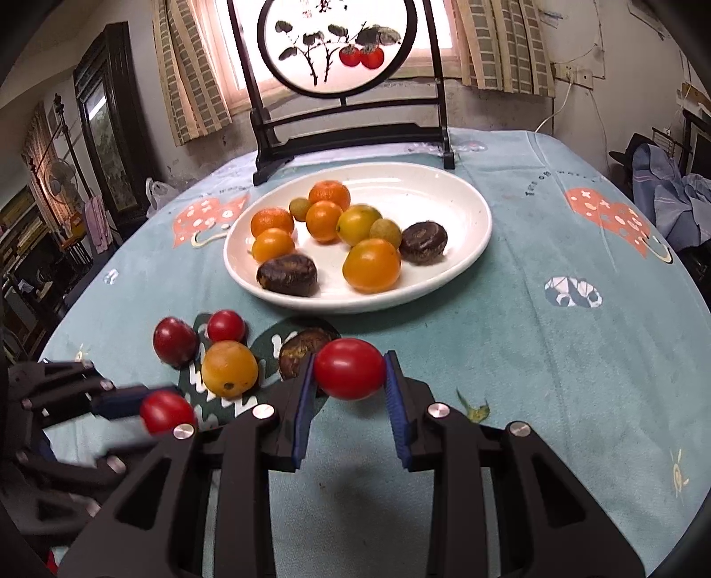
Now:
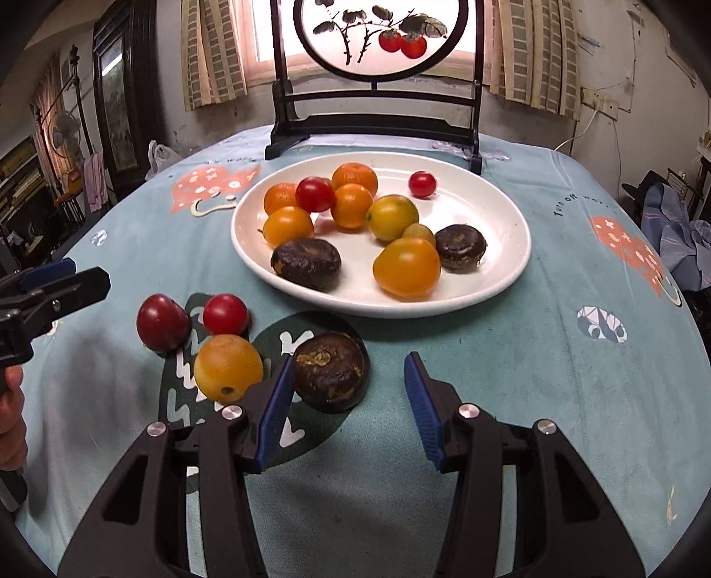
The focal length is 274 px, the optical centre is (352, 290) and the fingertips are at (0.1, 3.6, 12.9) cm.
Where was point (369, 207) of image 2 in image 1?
[337, 220]
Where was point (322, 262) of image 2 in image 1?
[298, 272]
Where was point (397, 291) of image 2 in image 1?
[365, 287]
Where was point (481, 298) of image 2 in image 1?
[440, 284]
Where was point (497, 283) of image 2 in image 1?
[452, 268]
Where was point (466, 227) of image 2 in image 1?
[428, 223]
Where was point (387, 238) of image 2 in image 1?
[357, 244]
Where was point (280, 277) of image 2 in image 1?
[266, 290]
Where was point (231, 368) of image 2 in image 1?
[229, 366]
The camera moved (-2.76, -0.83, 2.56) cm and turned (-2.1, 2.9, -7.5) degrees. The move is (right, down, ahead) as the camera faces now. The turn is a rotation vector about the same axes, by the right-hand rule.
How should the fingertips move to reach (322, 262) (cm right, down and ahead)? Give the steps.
In image 1: (298, 272)
Lens distortion: small
Without the rotation = (298, 272) rotated by (2.1, -2.9, 7.5) degrees = (287, 254)
Disparity in x = 287 - 322 = -35 px
Pixels from centre = 287 - 352 = -65 px
Depth = (focal length * move right - pixels from centre * move ahead) / disparity = (274 * (-2.76) - (-65) * 2.56) / (-35) = (-756.24 - (-166.4)) / (-35) = -589.84 / (-35) = 16.9 cm
Right of the camera = (x - centre x) * depth / focal length = (322 - 352) * 16.9 / 274 = -1.9 cm
Down from the camera = (y - centre y) * depth / focal length = (262 - 290) * 16.9 / 274 = -1.7 cm
From the fingertips = (right, down, depth) - fingertips = (-1.9, -1.7, 16.9) - (0.1, 3.6, 12.9) = (-2.0, -5.3, 4.0) cm
Would the fingertips close on that exact spot? no
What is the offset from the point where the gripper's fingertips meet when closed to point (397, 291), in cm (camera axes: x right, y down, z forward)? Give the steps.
In image 1: (365, 287)
Lens distortion: small
Without the rotation = (365, 287) rotated by (2.1, -2.9, 7.5) degrees = (352, 278)
Disparity in x = 352 - 397 = -45 px
Pixels from centre = 352 - 352 = 0 px
Depth = (focal length * move right - pixels from centre * move ahead) / disparity = (274 * (-2.76) - 0 * 2.56) / (-45) = (-756.24 - 0) / (-45) = -756.24 / (-45) = 16.8 cm
Right of the camera = (x - centre x) * depth / focal length = (397 - 352) * 16.8 / 274 = 2.8 cm
Down from the camera = (y - centre y) * depth / focal length = (291 - 290) * 16.8 / 274 = 0.1 cm
From the fingertips = (right, down, depth) - fingertips = (2.8, 0.1, 16.8) - (0.1, 3.6, 12.9) = (2.7, -3.5, 3.9) cm
Would the fingertips close on that exact spot? no
